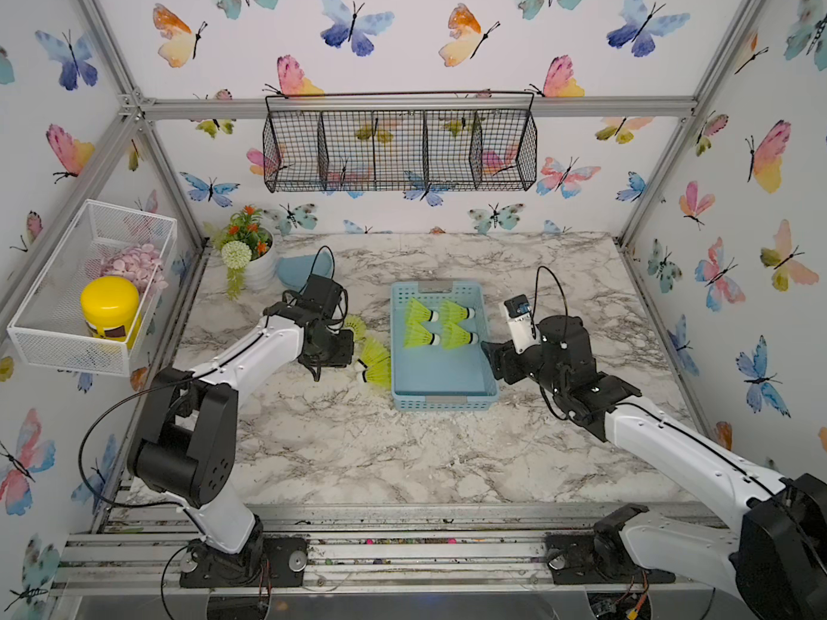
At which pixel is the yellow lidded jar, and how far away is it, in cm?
(110, 304), 64.2 cm
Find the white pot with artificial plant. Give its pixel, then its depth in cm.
(246, 245), 102.5 cm
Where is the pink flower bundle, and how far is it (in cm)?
(142, 263), 70.4 cm
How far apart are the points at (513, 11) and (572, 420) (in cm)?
72.7
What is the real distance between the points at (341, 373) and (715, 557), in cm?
68.0
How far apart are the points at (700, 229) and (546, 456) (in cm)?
59.7
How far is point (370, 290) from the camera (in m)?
1.14
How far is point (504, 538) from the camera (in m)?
0.79
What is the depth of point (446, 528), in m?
0.81
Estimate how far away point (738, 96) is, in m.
0.91
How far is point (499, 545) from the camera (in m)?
0.78
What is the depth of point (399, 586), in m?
0.74
